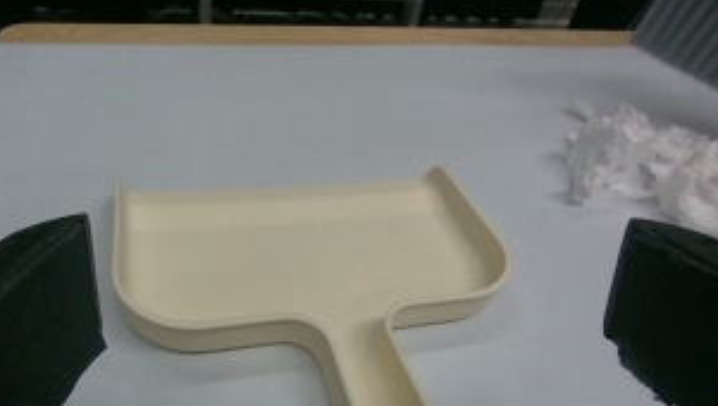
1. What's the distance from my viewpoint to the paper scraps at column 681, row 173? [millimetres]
About 342 mm
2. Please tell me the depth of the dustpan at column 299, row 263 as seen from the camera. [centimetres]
About 23.7 cm
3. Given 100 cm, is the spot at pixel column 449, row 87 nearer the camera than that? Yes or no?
Yes
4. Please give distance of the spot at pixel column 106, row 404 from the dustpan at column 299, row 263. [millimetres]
About 100 mm
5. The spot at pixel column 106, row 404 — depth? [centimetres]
About 16.8 cm
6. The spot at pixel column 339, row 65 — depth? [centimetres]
About 42.6 cm
